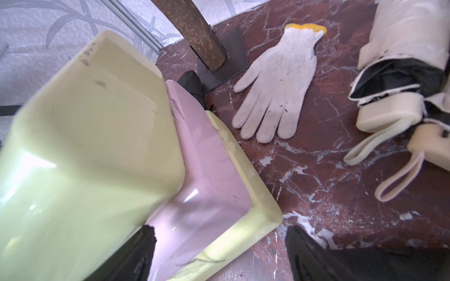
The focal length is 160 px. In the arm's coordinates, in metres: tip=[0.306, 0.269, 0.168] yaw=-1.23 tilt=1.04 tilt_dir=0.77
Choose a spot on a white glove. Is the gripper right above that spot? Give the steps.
White glove: at (283, 68)
Spot straight below the gripper: (275, 227)
Gap right in the image ≈ 0.033 m
Gap up in the image ≈ 0.244 m
Image right, in the arm's axes = (cos(yaw), sin(yaw)) = (cos(-1.23), sin(-1.23)) = (0.334, -0.942)
Image up, in the arm's axes = (-sin(yaw), cos(yaw)) = (0.942, 0.334)
Move = gap right × image right + gap up × image up = 0.033 × (0.334, -0.942) + 0.244 × (0.942, 0.334) = (0.241, 0.050) m
New position = tip + move = (0.306, 0.269) + (0.241, 0.050) = (0.547, 0.319) m
Distance to move = √(0.241² + 0.050²) = 0.246 m
Lined up (within 0.02 m)? 0.246 ≥ 0.02, so no
